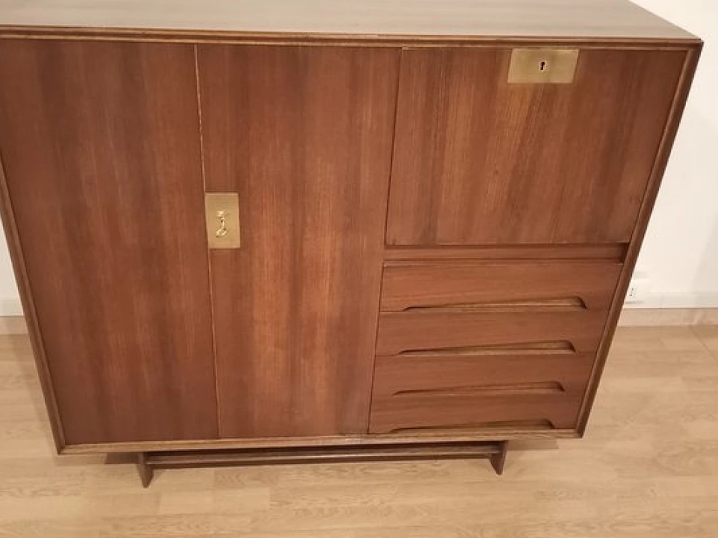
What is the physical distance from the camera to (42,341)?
4.42ft

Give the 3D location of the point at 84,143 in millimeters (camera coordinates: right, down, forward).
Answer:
(-474, -216, 1144)

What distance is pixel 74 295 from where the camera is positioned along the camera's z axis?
1300mm

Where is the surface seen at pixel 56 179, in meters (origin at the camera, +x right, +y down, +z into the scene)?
(-0.53, -0.16, 1.17)

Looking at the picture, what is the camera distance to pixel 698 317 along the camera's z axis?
2.38m

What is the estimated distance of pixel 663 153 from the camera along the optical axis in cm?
126

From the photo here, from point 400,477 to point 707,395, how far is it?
1.02m

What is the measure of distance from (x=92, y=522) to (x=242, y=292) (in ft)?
2.31

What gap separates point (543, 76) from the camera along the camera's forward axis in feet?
3.82

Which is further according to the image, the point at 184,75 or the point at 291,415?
the point at 291,415

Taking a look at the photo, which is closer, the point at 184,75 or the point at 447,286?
the point at 184,75

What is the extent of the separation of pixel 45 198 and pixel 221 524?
859mm

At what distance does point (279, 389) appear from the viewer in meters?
1.49

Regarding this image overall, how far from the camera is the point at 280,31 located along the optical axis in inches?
42.6

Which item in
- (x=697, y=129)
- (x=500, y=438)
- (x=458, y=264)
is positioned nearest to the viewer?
(x=458, y=264)

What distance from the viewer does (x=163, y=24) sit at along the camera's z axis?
1.08m

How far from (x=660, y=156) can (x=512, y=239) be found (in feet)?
1.01

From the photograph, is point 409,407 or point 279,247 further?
point 409,407

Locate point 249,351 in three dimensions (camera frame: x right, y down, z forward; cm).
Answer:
(-23, 17, 142)

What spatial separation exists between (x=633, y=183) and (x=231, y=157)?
0.76 m

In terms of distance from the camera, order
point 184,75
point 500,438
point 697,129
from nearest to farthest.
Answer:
point 184,75
point 500,438
point 697,129

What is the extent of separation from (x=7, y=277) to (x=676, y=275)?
215 centimetres

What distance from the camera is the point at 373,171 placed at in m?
1.22
